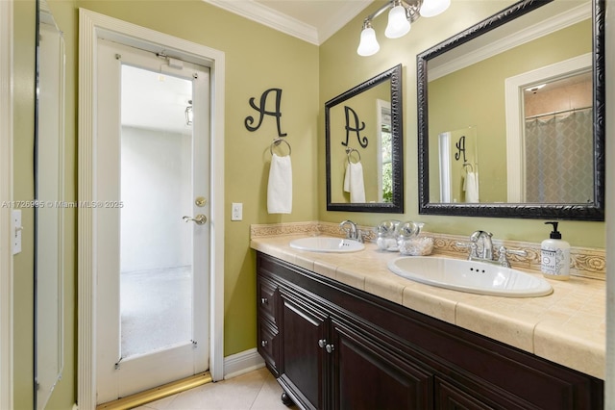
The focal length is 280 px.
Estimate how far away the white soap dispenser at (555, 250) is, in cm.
94.6
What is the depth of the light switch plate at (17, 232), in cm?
77.4
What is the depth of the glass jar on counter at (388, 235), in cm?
151.7
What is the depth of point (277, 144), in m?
2.027
